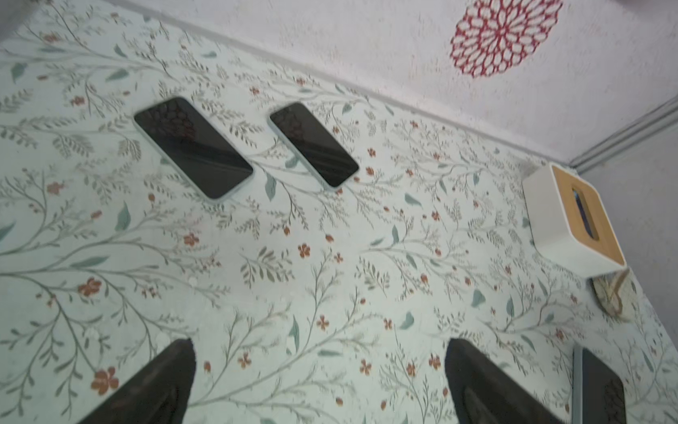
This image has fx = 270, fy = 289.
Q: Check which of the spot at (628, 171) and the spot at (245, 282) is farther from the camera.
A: The spot at (628, 171).
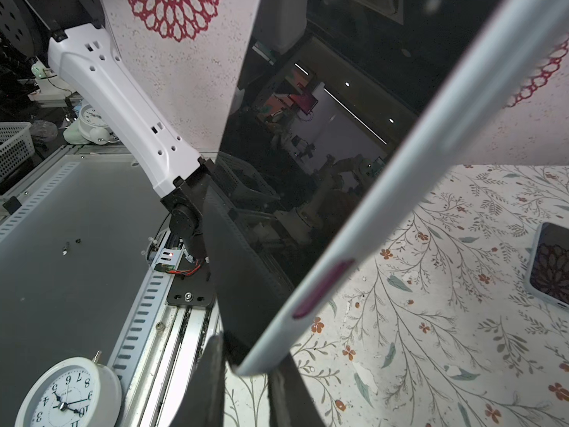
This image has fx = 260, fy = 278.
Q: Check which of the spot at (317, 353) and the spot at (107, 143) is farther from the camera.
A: The spot at (107, 143).
